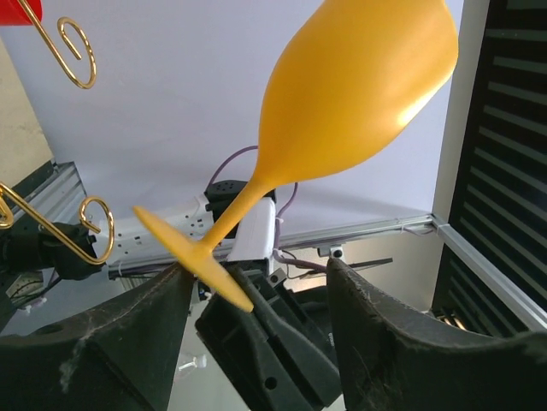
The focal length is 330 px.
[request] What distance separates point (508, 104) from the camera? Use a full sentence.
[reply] In this image, the depth of point (508, 104) is roughly 2.018 meters.
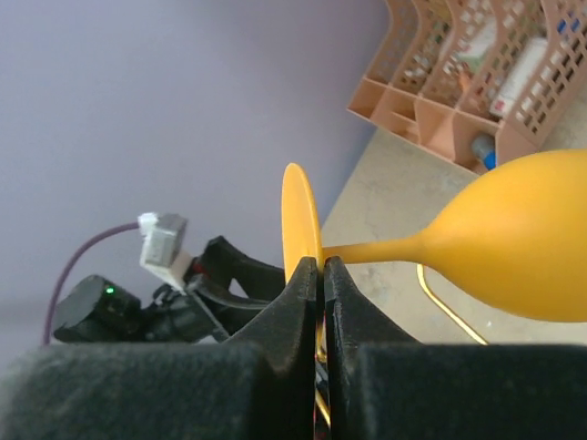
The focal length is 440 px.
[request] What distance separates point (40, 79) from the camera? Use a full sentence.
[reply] In this image, the depth of point (40, 79) is roughly 0.630 meters.
